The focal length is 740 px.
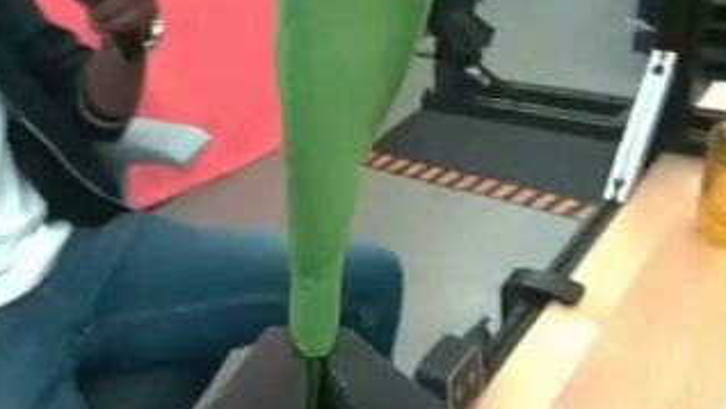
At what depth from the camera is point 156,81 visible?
90.51 inches

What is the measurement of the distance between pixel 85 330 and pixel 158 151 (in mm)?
207

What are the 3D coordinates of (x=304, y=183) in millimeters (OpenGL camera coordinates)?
(-8, 3, -96)

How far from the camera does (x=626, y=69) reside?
298.9cm

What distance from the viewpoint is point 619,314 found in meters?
0.62

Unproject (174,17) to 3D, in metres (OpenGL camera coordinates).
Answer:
(-0.602, 0.594, -2.295)

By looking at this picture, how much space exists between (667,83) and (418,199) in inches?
55.66

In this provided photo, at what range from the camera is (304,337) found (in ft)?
0.33

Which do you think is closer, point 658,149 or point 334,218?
point 334,218

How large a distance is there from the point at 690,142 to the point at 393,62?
78.5cm

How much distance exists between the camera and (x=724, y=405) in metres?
0.53

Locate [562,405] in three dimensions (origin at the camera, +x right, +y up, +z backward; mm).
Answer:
(136, -141, -539)

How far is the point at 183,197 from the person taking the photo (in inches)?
98.16

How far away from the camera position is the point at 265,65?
2.65m

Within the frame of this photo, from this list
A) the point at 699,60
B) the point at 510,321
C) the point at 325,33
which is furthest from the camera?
the point at 699,60

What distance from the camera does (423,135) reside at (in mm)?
2562

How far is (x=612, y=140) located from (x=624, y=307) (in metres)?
0.28

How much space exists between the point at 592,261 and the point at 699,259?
0.08 meters

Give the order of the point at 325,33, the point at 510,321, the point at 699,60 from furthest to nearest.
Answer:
the point at 699,60 → the point at 510,321 → the point at 325,33

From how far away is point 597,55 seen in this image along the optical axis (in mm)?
3138

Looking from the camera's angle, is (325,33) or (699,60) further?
(699,60)
